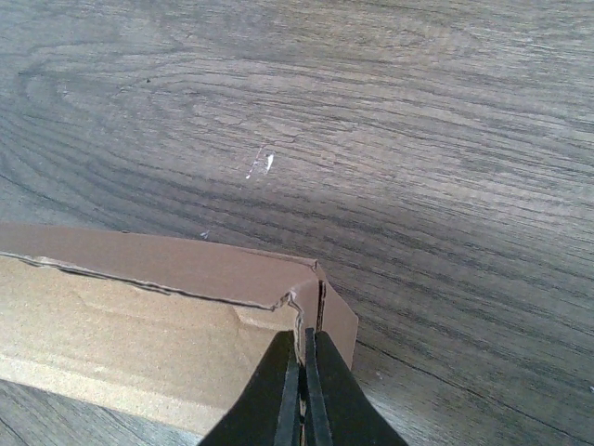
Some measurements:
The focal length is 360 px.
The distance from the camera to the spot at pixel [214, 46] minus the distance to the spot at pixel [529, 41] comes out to 7.2 centimetres.
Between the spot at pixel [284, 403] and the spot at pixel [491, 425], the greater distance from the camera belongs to the spot at pixel [491, 425].
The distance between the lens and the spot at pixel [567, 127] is 19.7 centimetres.
